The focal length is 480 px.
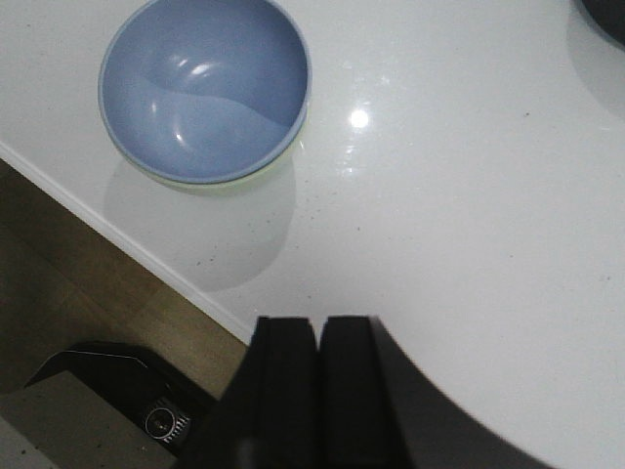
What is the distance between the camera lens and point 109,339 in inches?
42.15

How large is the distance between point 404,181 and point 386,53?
0.383 ft

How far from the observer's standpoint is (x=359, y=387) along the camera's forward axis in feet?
0.290

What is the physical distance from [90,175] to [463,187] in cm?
27.5

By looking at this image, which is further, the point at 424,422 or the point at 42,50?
the point at 42,50

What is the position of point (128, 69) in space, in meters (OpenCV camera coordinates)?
(-0.119, -0.101, 0.319)

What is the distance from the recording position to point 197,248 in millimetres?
337

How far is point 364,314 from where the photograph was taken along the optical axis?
32.4 centimetres

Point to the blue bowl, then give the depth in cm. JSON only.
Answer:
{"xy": [202, 88], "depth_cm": 35.6}

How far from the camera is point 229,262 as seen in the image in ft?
1.095

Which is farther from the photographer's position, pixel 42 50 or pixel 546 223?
pixel 42 50

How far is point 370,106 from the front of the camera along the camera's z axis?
38.1cm

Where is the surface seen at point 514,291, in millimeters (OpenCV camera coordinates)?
(141, 47, 333)

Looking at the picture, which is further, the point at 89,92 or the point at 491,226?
the point at 89,92

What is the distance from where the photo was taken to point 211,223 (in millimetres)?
343

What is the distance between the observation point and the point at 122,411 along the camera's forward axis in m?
0.887

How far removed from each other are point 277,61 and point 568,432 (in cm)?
30.7

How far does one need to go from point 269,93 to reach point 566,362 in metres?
0.272
